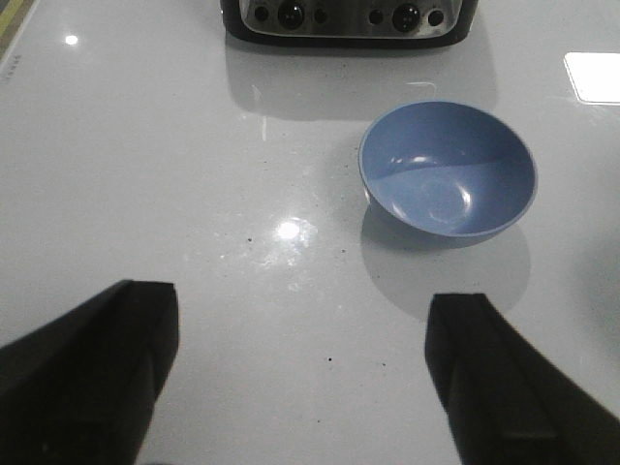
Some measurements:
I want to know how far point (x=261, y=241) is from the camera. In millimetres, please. 391 millimetres.
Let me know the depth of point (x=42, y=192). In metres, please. 0.417 metres.
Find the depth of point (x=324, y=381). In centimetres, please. 33.2 centimetres.
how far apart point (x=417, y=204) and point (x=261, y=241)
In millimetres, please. 137 millimetres.
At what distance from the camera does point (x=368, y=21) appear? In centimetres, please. 47.7 centimetres.
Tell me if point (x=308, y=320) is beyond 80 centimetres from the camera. No.
